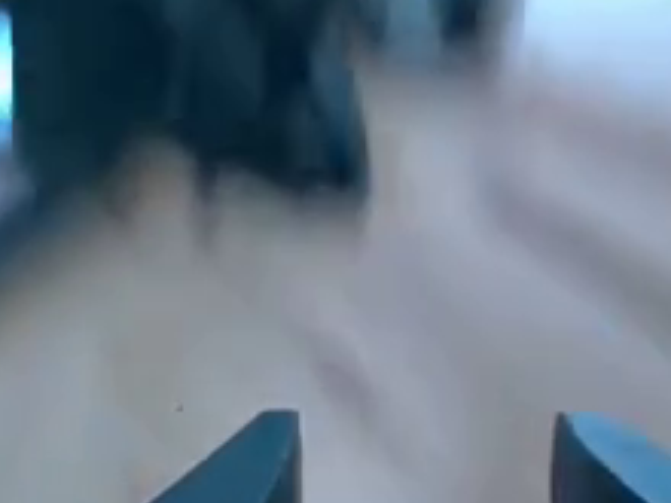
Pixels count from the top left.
Input: How far into the scene is point (419, 297), counting from the camera?
Output: About 40.9 centimetres
Input: Camera distance of point (211, 233)?
Output: About 50.9 centimetres
Input: In this picture, how far from the camera is point (303, 422)?
Output: About 39.3 centimetres
Input: For this image, determine the depth of point (86, 62).
Output: About 19.7 centimetres
